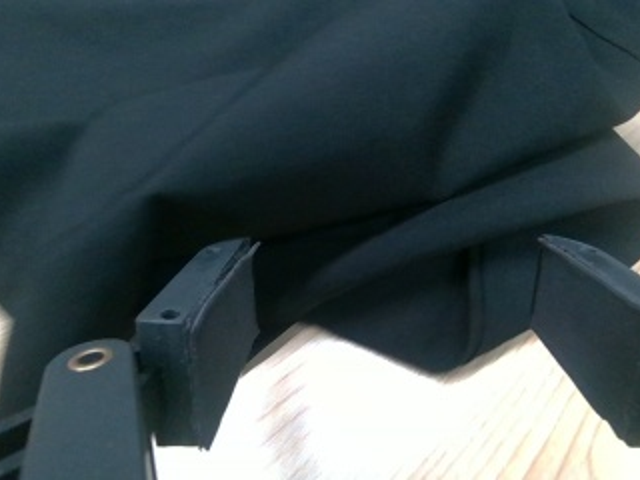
I want the depth gap: how far behind the surface at (153, 317) is the surface at (171, 251)? Tell me briefly. -> About 3.5 cm further away.
Check which of the surface at (231, 255) and the surface at (5, 271) is farther from the camera. Tell me briefly. -> The surface at (5, 271), by depth.
Find the depth of the surface at (217, 457). Tell me briefly. -> Its depth is about 12.0 cm.
